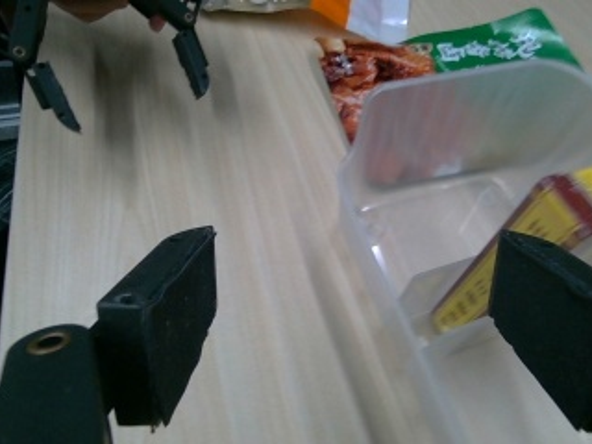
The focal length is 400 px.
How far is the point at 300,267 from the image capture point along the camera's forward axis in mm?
247

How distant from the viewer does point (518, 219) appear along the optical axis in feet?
0.454

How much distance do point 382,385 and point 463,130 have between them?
15.8cm

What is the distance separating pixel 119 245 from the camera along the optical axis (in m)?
0.252

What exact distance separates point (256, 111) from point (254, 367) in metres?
0.194

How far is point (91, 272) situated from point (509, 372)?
0.809 feet

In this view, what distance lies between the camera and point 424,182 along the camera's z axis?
28.2 cm

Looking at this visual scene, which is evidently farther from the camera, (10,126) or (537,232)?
(10,126)

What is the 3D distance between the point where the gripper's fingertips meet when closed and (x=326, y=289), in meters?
0.132

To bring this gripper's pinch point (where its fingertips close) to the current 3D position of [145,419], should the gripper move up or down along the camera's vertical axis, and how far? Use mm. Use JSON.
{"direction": "down", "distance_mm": 27}

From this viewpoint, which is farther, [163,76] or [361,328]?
[163,76]

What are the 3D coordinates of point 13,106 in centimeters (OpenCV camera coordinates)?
(-72.4, -29.8, 106.0)

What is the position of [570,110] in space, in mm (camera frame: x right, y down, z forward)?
(157, -64, 221)

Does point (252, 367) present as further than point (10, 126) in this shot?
No

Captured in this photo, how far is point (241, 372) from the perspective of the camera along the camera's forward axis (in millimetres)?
214

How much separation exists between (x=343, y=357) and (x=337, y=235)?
77 millimetres

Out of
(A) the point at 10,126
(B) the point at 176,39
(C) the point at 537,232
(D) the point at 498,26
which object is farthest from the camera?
(A) the point at 10,126

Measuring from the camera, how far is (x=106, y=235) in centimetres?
25.5

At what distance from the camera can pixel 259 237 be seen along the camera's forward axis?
25.8 cm

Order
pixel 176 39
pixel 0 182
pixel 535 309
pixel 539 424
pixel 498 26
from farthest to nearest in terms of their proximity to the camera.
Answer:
pixel 498 26 → pixel 0 182 → pixel 176 39 → pixel 539 424 → pixel 535 309

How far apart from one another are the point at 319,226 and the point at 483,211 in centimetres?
11.6

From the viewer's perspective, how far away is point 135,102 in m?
0.318

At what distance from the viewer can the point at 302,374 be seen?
214 millimetres

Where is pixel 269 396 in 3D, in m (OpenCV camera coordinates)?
(-0.014, 0.090, 0.208)

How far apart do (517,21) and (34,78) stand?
401 mm

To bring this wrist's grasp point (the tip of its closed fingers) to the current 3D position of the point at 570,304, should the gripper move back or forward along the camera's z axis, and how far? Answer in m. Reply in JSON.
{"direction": "back", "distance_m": 0.042}

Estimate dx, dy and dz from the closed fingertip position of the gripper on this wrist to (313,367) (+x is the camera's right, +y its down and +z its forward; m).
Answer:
(-0.004, 0.072, 0.104)
